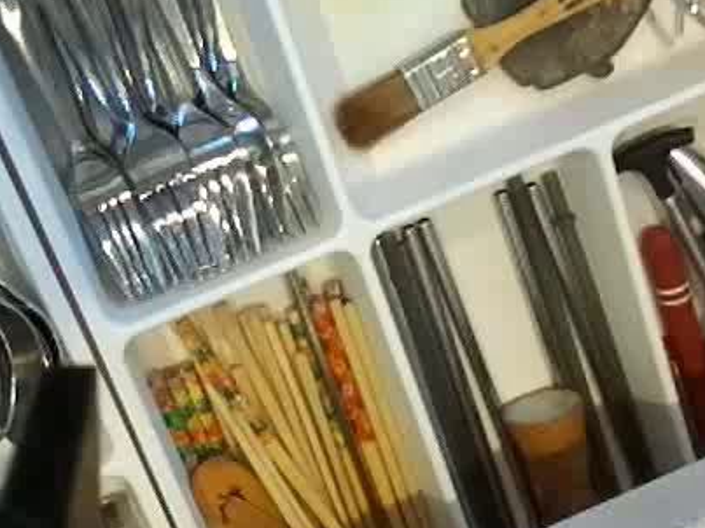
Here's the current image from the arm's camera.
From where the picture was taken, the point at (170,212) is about 549 millimetres away.
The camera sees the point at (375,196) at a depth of 581 millimetres.
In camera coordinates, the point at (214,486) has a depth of 597 millimetres.
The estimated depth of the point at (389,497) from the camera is 631 millimetres.
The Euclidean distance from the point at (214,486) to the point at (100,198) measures 151 millimetres.
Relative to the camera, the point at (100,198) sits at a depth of 540 millimetres.
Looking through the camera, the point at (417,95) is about 589 millimetres away.
